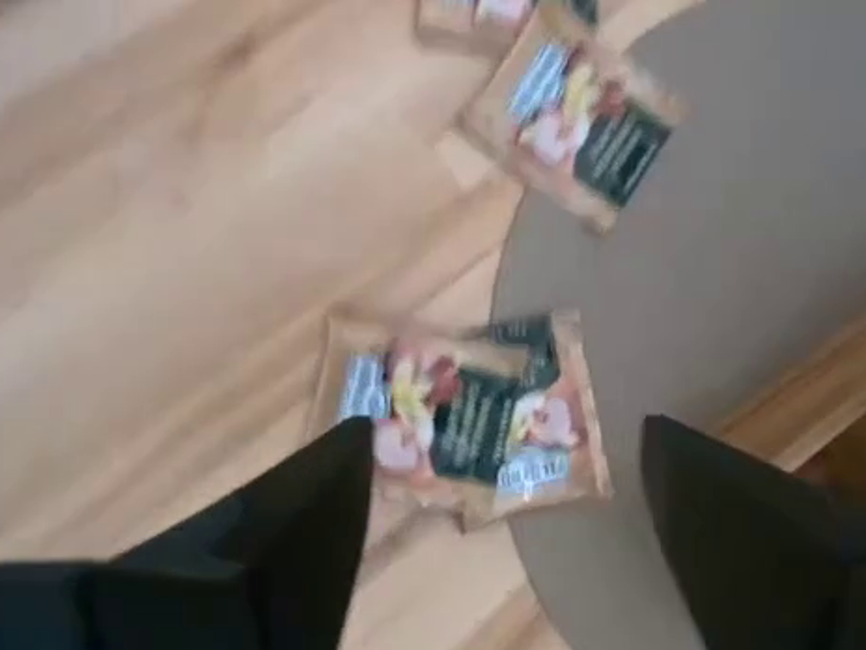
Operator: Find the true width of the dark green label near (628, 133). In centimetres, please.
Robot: Just about 2.8 cm.
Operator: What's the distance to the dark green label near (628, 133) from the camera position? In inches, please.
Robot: Its depth is about 9.9 in.
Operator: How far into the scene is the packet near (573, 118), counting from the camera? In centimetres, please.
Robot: Around 24.5 cm.
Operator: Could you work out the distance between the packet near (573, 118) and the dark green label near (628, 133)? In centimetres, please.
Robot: Just about 2.5 cm.
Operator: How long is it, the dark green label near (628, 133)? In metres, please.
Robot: around 0.040 m
